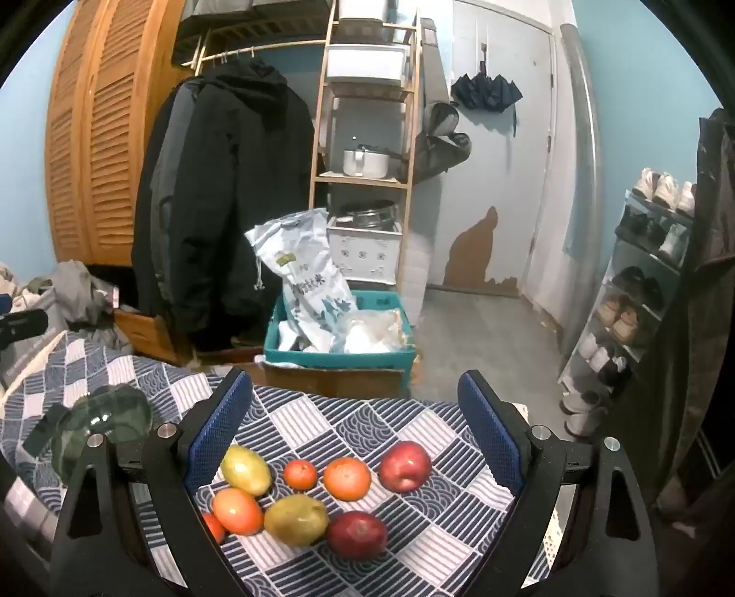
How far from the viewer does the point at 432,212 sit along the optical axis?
1093mm

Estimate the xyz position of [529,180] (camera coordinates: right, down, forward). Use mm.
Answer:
(1052, -705, 1376)

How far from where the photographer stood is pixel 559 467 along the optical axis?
5.3 cm

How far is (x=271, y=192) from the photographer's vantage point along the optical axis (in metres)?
0.68

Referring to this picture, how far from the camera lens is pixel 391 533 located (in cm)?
26.9

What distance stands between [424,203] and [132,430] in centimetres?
116.5

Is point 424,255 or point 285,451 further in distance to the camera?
point 424,255

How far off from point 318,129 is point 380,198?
38.6 cm

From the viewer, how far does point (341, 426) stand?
1.367 feet

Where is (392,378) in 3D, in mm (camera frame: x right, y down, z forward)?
(88, 193, 649)

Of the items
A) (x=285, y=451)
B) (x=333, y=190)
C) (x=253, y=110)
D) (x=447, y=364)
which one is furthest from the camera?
(x=447, y=364)

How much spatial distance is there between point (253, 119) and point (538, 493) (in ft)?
2.73

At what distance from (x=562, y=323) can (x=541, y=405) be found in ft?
2.38

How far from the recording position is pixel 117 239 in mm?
699

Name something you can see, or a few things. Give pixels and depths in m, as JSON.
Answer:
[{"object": "fruits", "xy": [301, 475], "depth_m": 0.311}]

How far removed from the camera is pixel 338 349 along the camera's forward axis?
25.65 inches

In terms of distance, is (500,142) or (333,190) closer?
(333,190)

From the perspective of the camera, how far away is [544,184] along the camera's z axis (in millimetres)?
1377
